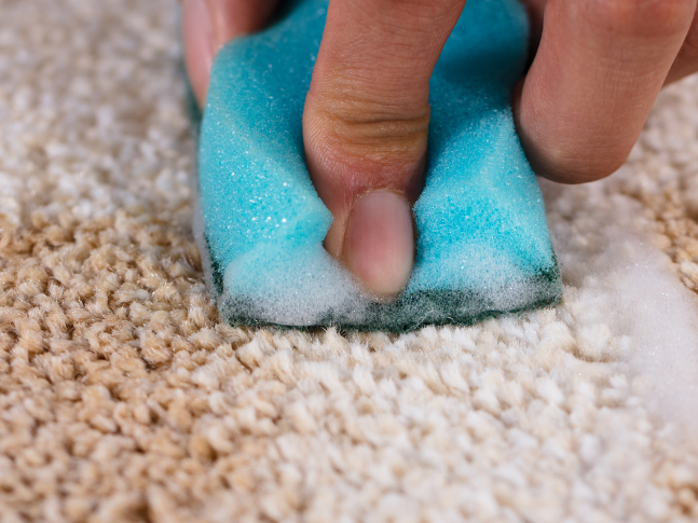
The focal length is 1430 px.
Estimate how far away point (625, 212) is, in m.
0.262
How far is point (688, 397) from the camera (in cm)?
22.6
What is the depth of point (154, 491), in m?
0.210
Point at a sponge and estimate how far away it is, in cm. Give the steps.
Pixel: (451, 202)
Edge pixels: (209, 92), (556, 260)
Apparent size = sqrt((556 - 209)^2 + (260 - 92)^2) = 386 px
Real size: about 6.3 cm
Distance = focal length * real size / apparent size = 1430 * 6.3 / 386 = 23.3 cm
